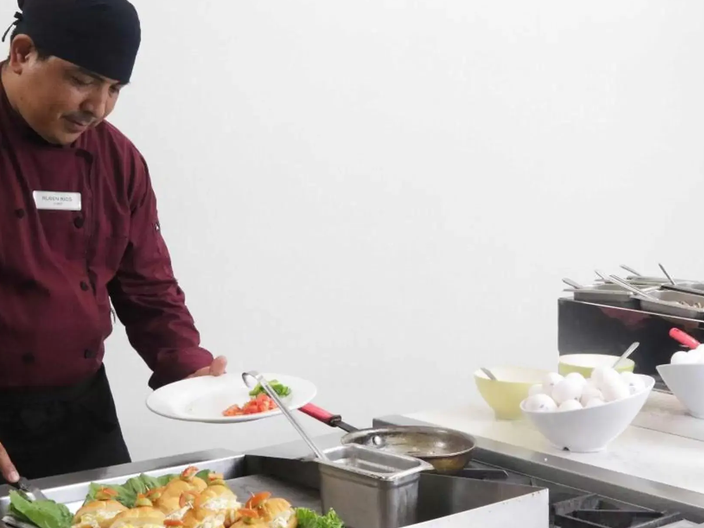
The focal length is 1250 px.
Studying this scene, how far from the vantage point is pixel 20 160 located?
219cm

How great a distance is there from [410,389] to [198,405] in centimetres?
219

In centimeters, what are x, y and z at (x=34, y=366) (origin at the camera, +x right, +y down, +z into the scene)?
(-55, 18, 222)

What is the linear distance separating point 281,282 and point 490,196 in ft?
3.08

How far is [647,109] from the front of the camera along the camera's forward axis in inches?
193

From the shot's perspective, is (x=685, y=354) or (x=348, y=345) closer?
(x=685, y=354)

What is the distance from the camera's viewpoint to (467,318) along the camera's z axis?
4.37 metres

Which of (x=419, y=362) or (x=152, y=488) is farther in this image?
(x=419, y=362)

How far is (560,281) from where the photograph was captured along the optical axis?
466 centimetres

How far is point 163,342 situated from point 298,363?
151 centimetres

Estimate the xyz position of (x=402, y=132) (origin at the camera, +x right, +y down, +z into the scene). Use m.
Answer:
(0.17, -0.44, 4.12)

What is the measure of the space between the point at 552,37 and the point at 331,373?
1.52 m

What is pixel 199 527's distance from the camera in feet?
4.53

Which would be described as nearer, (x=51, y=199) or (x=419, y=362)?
(x=51, y=199)

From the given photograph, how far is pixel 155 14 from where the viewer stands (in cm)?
349

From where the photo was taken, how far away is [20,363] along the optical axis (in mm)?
2205

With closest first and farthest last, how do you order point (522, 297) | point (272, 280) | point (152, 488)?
point (152, 488), point (272, 280), point (522, 297)

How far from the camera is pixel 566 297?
104 inches

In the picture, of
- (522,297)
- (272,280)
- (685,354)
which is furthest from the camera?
(522,297)

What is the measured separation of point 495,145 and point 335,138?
28.3 inches

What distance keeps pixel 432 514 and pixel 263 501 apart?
0.25 metres

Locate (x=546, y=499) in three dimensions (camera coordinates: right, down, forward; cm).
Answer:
(23, 28, 147)

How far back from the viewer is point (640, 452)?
200 centimetres
